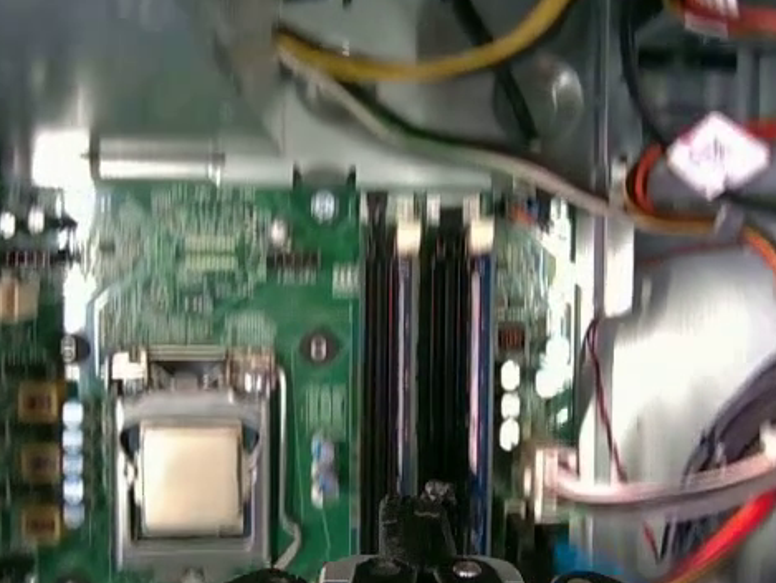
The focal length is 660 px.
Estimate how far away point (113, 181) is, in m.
0.198
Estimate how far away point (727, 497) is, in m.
0.157
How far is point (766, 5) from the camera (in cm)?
17.2
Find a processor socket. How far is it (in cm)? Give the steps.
Position in the image: (189, 471)
Endpoints: (190, 428), (190, 535)
Apparent size = 535 - 428 = 107 px
Actual size ≈ 3.3 cm
Distance from the camera = focal length · actual size / apparent size = 660 · 3.3 / 107 = 20.4 cm
